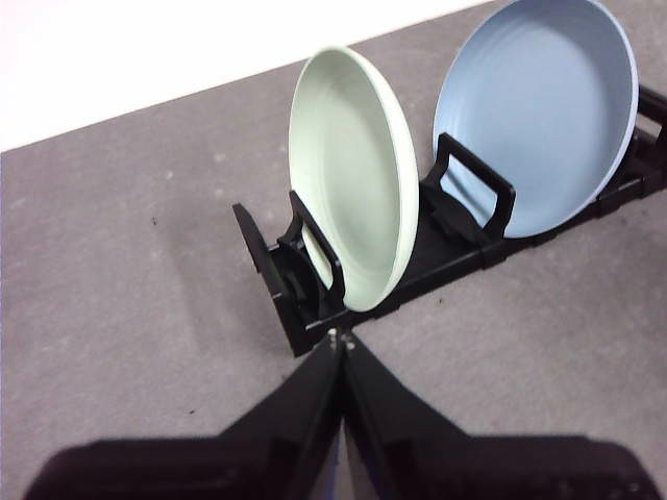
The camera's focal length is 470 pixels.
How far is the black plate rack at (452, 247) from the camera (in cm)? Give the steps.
Real span ≈ 13.2 cm
Opposite edges: (443, 134), (488, 266)
Span in pixels = sqrt((488 - 443)^2 + (266 - 134)^2) = 139 px
Depth = focal length * real span / span in pixels = 470 * 13.2 / 139 = 44.6 cm
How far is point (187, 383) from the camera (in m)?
0.387
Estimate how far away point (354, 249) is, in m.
0.403
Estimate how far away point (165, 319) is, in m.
0.436
